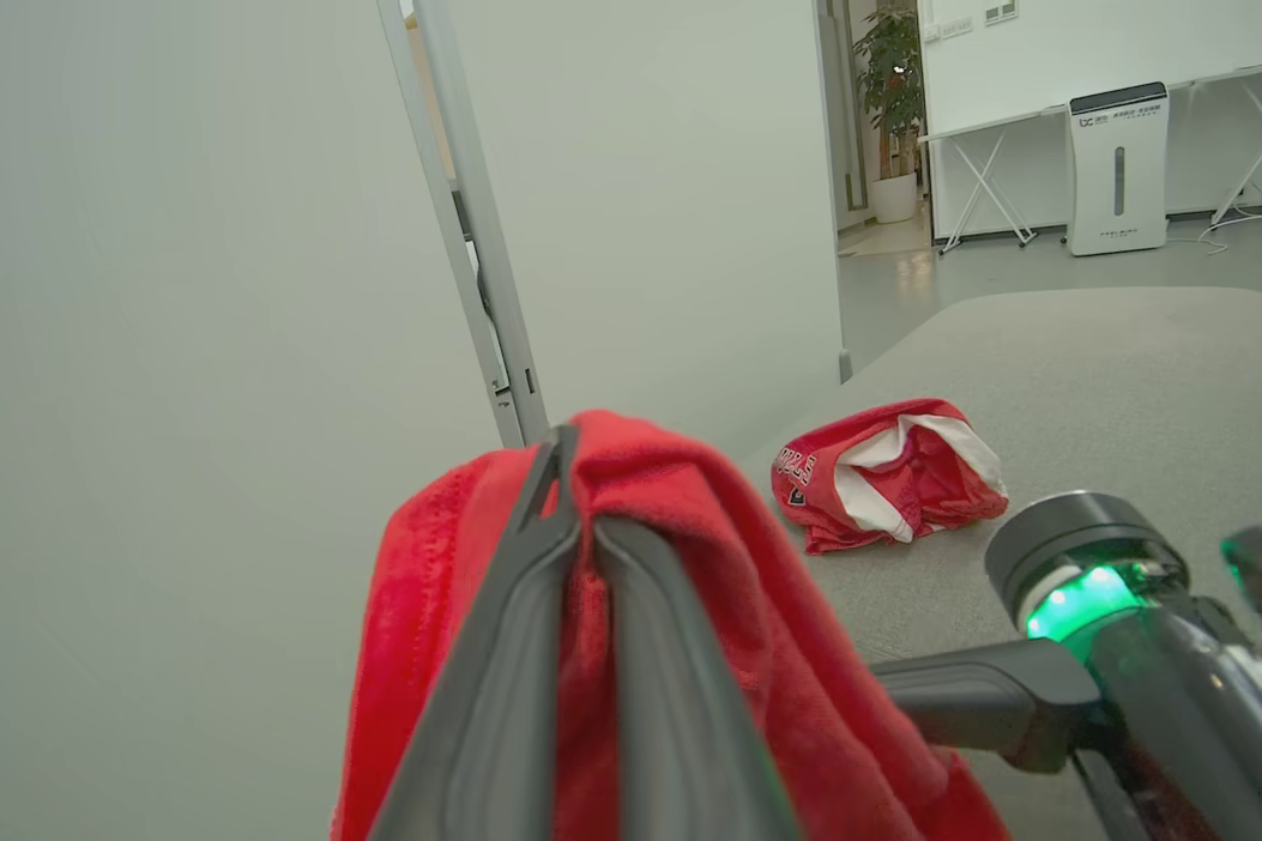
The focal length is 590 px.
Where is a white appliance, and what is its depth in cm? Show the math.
Position in the image: (1118, 121)
Endpoints: (1116, 251), (1118, 90)
Size in pixels = √((1118 - 1116)² + (251 - 90)²) = 161 px
Real size ≈ 72.5 cm
Distance from the camera = focal length × real size / size in pixels = 590 × 72.5 / 161 = 265.7 cm
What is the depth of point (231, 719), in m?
0.574
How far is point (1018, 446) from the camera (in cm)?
57.1
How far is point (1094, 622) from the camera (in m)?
0.134
